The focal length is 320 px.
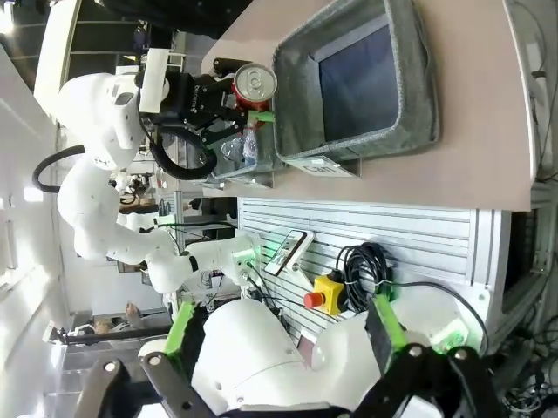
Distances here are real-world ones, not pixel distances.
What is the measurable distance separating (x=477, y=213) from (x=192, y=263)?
908 millimetres

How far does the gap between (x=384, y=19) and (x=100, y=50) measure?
586.9 centimetres

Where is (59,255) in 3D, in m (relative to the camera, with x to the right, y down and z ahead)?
(-3.856, 0.694, 4.528)

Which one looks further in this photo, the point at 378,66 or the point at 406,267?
the point at 406,267

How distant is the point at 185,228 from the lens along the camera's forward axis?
240.1cm

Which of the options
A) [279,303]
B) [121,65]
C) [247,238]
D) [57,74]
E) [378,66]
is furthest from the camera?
[121,65]

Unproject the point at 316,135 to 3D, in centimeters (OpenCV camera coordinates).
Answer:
(6.7, -14.9, 56.3)

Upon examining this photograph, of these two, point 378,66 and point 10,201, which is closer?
point 378,66

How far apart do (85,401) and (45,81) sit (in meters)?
5.940

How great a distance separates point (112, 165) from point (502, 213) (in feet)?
2.000

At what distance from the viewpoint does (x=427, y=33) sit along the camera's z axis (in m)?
0.341

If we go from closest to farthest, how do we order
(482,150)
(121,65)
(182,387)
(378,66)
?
(182,387)
(482,150)
(378,66)
(121,65)

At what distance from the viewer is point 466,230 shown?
0.461 m

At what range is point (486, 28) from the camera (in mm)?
267

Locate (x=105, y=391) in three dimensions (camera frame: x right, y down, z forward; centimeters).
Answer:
(-5.4, 5.4, 7.6)

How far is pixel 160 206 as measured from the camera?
9.733ft

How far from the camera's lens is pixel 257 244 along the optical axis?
44.37 inches

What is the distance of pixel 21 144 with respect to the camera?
2886mm

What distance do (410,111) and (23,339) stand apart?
3.893 m

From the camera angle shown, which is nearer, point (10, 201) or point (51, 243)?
point (10, 201)

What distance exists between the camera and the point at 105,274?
16.370 ft

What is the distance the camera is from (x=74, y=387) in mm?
2949

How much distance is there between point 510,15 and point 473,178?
8.32 inches
